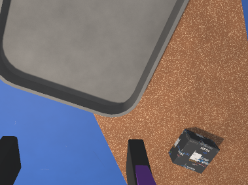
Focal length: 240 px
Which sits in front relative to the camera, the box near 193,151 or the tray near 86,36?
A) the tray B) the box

A) the tray

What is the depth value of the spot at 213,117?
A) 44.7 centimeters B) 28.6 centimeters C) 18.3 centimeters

A) 44.7 centimeters

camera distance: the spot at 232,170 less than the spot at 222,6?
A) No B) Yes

A) No

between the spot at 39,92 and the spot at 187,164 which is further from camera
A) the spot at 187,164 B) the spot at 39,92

A) the spot at 187,164

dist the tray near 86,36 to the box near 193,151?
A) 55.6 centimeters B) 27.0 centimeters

B) 27.0 centimeters

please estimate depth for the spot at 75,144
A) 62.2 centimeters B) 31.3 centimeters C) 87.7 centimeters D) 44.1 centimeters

D) 44.1 centimeters

